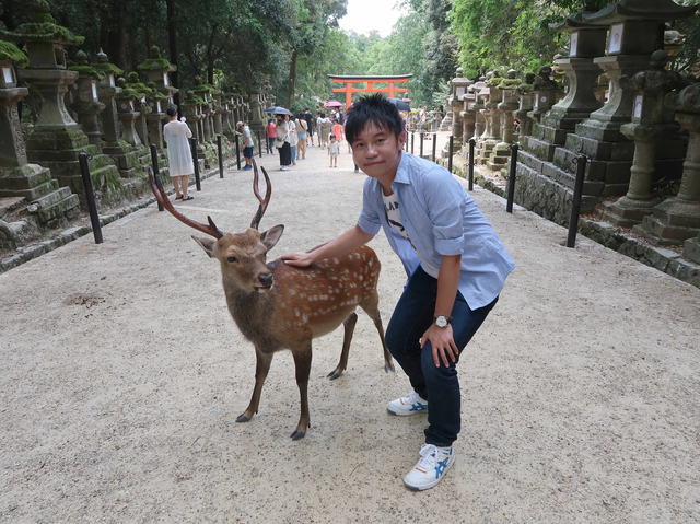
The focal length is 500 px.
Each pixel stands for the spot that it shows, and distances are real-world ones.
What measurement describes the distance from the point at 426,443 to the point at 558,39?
10.7 m

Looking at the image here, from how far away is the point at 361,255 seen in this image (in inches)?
113

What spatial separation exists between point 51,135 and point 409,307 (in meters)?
6.94

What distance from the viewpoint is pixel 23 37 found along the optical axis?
6832mm

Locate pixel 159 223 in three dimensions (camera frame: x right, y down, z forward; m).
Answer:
(-2.72, -0.55, 7.19)

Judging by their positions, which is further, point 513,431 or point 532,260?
point 532,260

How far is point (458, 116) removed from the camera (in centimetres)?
1481

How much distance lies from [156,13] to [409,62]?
99.6ft

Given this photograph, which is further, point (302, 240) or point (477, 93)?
point (477, 93)

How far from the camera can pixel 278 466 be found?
2375 mm

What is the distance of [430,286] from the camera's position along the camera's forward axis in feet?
7.46

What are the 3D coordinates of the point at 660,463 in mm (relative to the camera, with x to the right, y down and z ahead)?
(1436, 932, 2334)

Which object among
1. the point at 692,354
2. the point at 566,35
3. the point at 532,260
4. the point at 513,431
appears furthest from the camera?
the point at 566,35

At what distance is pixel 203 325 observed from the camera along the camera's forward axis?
3.90 metres

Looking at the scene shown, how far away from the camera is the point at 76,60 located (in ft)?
29.1

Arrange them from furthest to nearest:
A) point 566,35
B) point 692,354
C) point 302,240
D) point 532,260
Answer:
point 566,35, point 302,240, point 532,260, point 692,354

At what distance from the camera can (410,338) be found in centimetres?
233

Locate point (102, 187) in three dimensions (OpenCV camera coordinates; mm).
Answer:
(-3770, -1132, 7668)

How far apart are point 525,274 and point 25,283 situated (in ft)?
15.7

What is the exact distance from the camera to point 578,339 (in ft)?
11.6

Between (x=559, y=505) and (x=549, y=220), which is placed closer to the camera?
(x=559, y=505)

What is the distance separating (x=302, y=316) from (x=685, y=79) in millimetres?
5606

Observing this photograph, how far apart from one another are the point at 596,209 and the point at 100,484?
6089 millimetres
